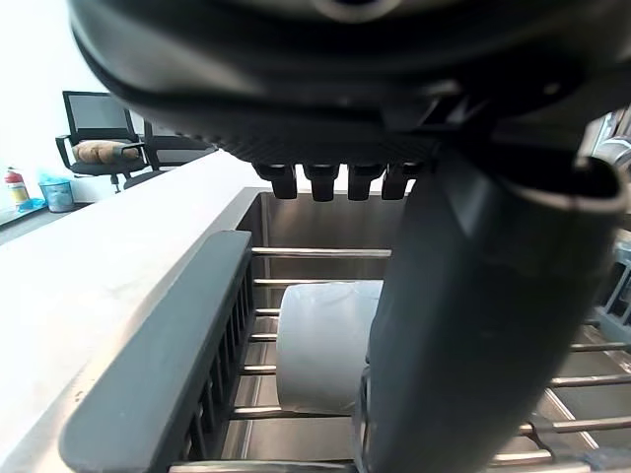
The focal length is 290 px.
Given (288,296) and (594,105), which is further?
(288,296)

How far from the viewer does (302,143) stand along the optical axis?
6.2cm

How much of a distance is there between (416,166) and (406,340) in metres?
0.047

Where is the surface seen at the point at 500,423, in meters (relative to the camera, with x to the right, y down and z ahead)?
(0.038, 0.038, 0.065)

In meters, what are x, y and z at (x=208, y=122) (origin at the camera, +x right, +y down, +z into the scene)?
(-0.022, -0.023, 0.054)

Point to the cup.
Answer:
[321, 345]

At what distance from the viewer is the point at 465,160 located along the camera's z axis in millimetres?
50

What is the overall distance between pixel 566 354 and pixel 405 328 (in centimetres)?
3.0

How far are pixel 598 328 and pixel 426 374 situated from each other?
302mm

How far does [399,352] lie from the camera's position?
69 millimetres

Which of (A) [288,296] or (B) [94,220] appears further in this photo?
(B) [94,220]

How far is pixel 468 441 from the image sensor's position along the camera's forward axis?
69 mm

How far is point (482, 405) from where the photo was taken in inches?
2.49

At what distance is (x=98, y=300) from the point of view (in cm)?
20.8

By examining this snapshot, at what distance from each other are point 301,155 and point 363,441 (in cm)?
8.6

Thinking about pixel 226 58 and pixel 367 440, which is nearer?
pixel 226 58

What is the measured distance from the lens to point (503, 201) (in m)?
0.045

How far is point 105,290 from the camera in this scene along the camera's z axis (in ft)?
0.720
